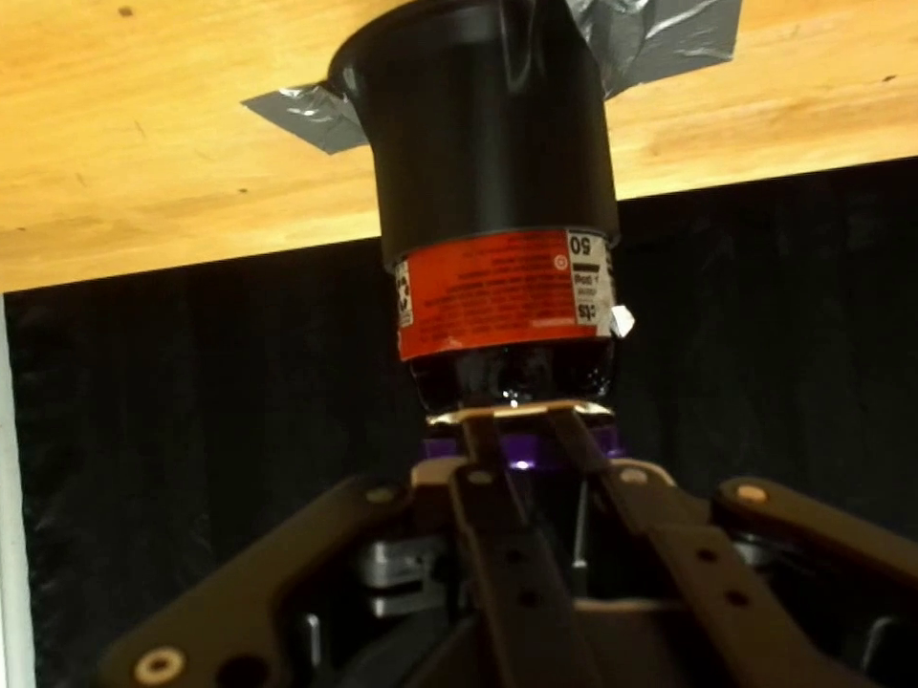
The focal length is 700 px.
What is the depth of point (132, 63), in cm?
22.3
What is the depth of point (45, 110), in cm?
24.9
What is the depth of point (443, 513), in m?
0.118
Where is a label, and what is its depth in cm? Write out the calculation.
Position in the image: (513, 288)
Endpoints: (397, 303), (610, 277)
Apparent span = √((610 − 397)² + (303 − 277)²) = 215 px
True span ≈ 6.8 cm
Depth = focal length × true span / apparent span = 700 × 6.8 / 215 = 22.1 cm
